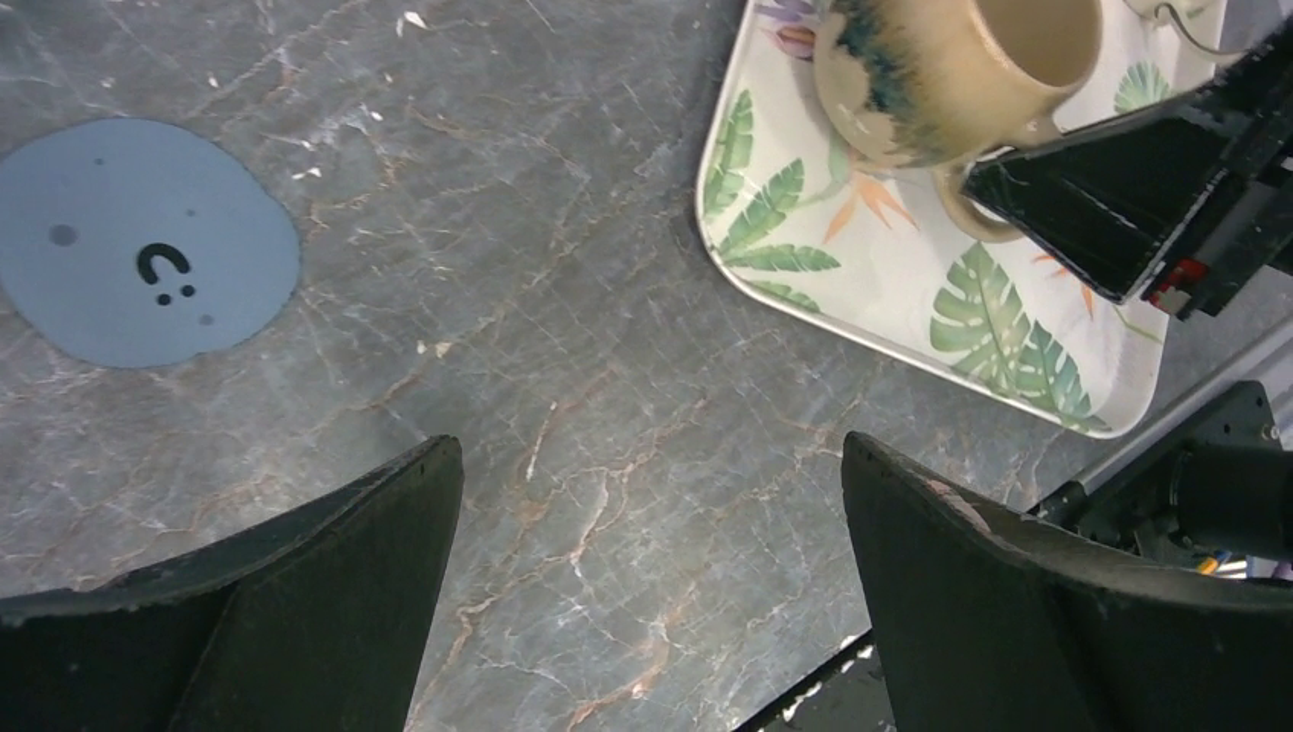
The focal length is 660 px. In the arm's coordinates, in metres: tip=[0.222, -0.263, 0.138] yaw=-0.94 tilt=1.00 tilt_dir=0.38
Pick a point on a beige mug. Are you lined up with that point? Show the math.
Beige mug: at (944, 75)
Spot straight below the gripper: (540, 435)
Error right in the image ~ 0.131 m
Error up in the image ~ 0.132 m
Image right, in the arm's axes = (cos(yaw), sin(yaw)) = (cos(-0.94), sin(-0.94)) = (0.590, -0.808)
Image up, in the arm's axes = (-sin(yaw), cos(yaw)) = (0.808, 0.590)
Move = error right * image right + error up * image up = 0.131 * (0.590, -0.808) + 0.132 * (0.808, 0.590) = (0.184, -0.028) m
New position = tip + move = (0.222, -0.263) + (0.184, -0.028) = (0.406, -0.291) m
Distance to move = sqrt(0.184**2 + (-0.028)**2) = 0.186 m
Lined up (within 0.02 m)? 0.186 >= 0.02, so no
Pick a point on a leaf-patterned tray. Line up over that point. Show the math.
Leaf-patterned tray: at (833, 240)
Spot straight below the gripper: (540, 435)
Error right in the image ~ 0.140 m
Error up in the image ~ 0.091 m
Image right, in the arm's axes = (cos(yaw), sin(yaw)) = (cos(-0.94), sin(-0.94)) = (0.590, -0.808)
Image up, in the arm's axes = (-sin(yaw), cos(yaw)) = (0.808, 0.590)
Move = error right * image right + error up * image up = 0.140 * (0.590, -0.808) + 0.091 * (0.808, 0.590) = (0.156, -0.059) m
New position = tip + move = (0.222, -0.263) + (0.156, -0.059) = (0.378, -0.322) m
Distance to move = sqrt(0.156**2 + (-0.059)**2) = 0.167 m
Lined up before the move (within 0.02 m)? 0.167 >= 0.02, so no
